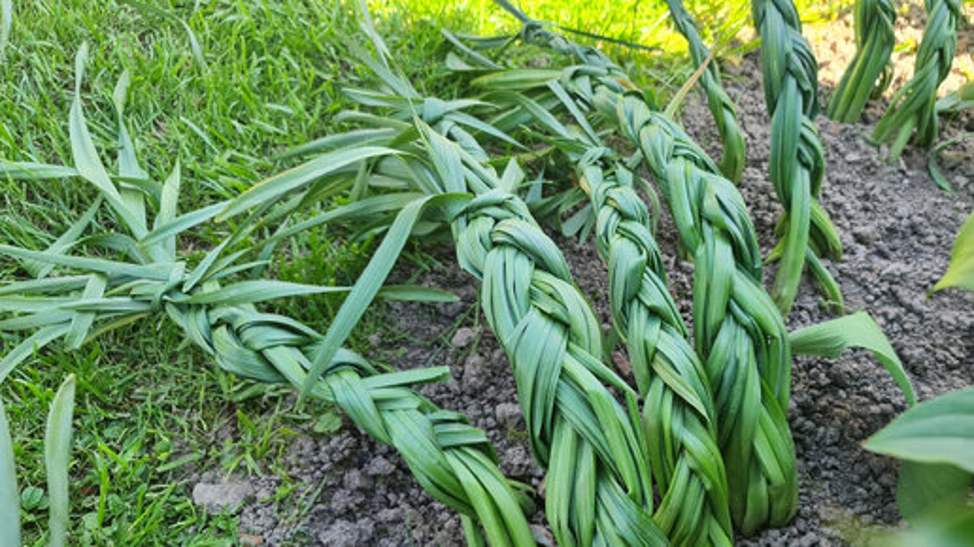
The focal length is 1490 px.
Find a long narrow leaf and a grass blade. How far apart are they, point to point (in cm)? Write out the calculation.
Long narrow leaf: at (369, 285), depth ≈ 75.5 cm
Grass blade: at (299, 178), depth ≈ 81.9 cm
Difference in the image plane ≈ 7.3 cm
Depth difference = 81.9 - 75.5 = 6.4 cm
Straight-line distance = √(difference in the image plane² + depth difference²) = √(7.3² + 6.4²) = 9.7 cm
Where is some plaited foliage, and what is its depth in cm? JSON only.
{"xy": [716, 287], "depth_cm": 74.5}
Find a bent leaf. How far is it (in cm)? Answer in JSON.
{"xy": [854, 338], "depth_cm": 74.4}
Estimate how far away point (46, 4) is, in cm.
106.1
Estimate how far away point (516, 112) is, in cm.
96.1
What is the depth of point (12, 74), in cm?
100.7
